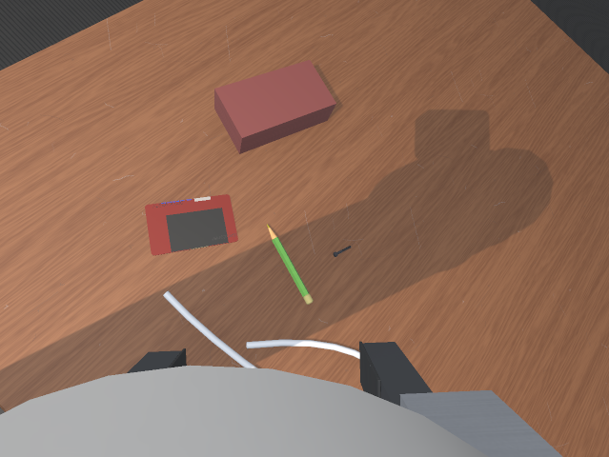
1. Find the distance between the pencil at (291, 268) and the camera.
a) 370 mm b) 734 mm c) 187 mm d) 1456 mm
a)
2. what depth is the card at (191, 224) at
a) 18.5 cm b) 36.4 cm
b)
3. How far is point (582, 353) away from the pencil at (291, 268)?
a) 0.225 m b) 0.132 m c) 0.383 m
c)
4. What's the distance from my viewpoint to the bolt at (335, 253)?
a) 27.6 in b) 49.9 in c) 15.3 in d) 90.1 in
c)
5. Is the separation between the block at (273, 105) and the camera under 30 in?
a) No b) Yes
b)
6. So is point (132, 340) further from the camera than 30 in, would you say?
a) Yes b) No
b)
